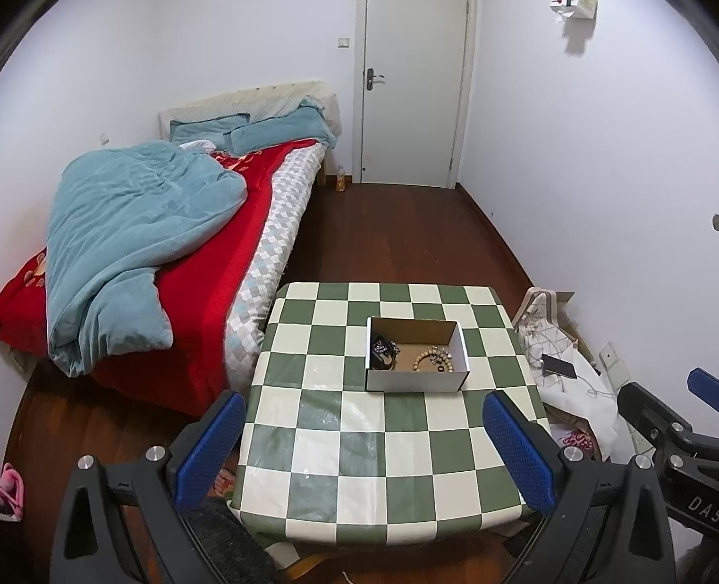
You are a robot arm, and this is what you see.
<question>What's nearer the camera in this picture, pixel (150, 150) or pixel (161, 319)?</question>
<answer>Pixel (161, 319).</answer>
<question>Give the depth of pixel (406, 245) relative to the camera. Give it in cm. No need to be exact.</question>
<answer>166 cm.</answer>
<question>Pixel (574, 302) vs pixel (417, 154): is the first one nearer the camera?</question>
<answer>Yes.</answer>
